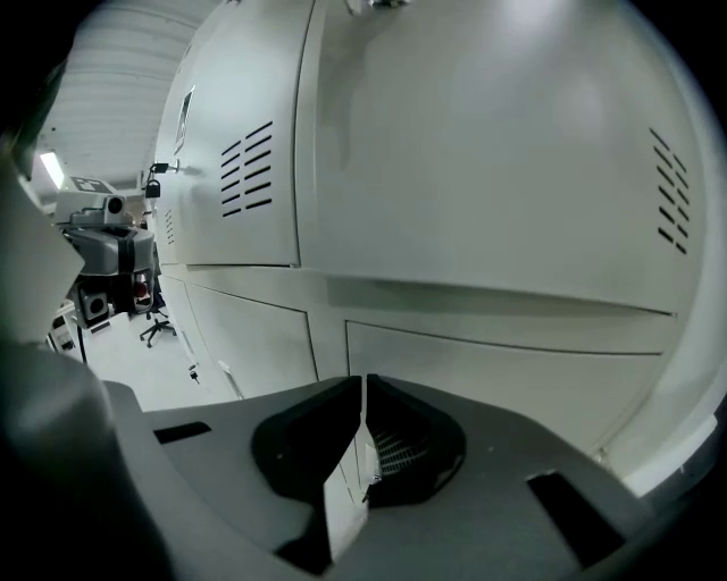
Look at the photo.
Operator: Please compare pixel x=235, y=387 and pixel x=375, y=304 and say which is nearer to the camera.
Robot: pixel x=375, y=304
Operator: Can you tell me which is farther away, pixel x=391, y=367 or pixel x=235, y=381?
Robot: pixel x=235, y=381
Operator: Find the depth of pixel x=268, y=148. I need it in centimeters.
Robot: 8.4 centimeters
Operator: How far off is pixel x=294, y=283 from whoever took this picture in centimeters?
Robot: 11.1 centimeters
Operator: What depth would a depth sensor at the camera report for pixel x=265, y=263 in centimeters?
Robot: 11.7 centimeters
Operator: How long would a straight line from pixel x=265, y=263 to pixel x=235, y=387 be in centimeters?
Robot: 29.7 centimeters
